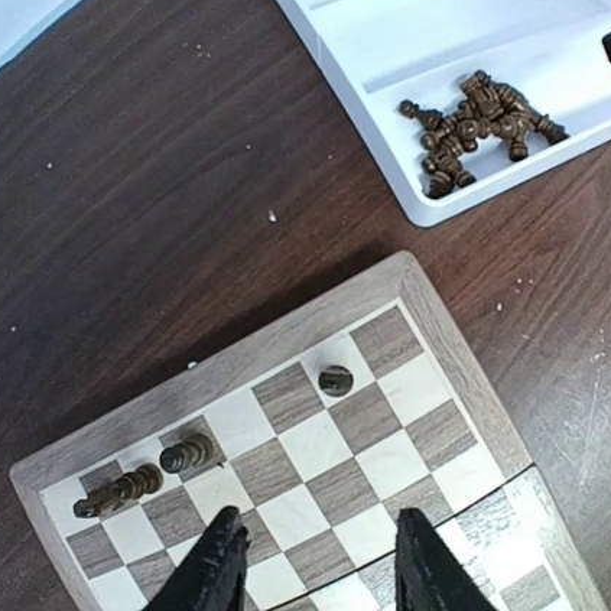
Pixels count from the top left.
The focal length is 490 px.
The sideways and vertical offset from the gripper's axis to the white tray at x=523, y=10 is 161 millimeters to the right and 148 millimeters up.
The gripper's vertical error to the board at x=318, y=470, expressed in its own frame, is 108 millimeters down.
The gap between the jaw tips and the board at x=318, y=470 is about 162 millimeters.
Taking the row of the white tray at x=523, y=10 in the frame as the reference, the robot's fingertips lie below it.
